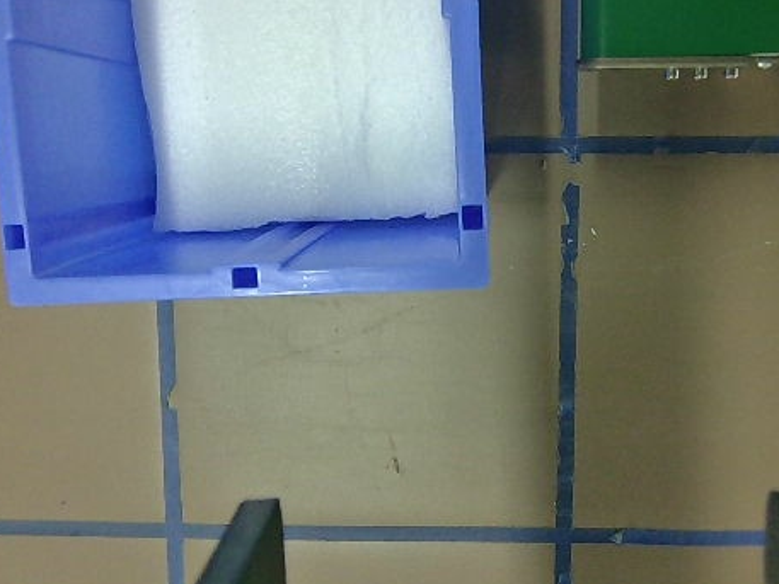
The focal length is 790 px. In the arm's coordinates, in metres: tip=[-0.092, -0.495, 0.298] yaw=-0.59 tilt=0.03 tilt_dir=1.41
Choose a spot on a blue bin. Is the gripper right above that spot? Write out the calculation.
Blue bin: pixel (74, 169)
Going straight down, the gripper lands at: (489, 285)
Error right in the picture ≈ -0.190 m
Error up in the picture ≈ 0.071 m
Picture right, in the arm's axes = (cos(yaw), sin(yaw)) = (cos(-0.59), sin(-0.59)) = (0.831, -0.556)
Picture up, in the arm's axes = (-sin(yaw), cos(yaw)) = (0.556, 0.831)
Move = error right * picture right + error up * picture up = -0.190 * (0.831, -0.556) + 0.071 * (0.556, 0.831) = (-0.118, 0.165) m
Target = tip + move = (-0.092, -0.495) + (-0.118, 0.165) = (-0.210, -0.330) m
Distance to move = sqrt((-0.118)^2 + 0.165^2) = 0.203 m
Lined up (within 0.02 m)? 0.203 >= 0.02, so no
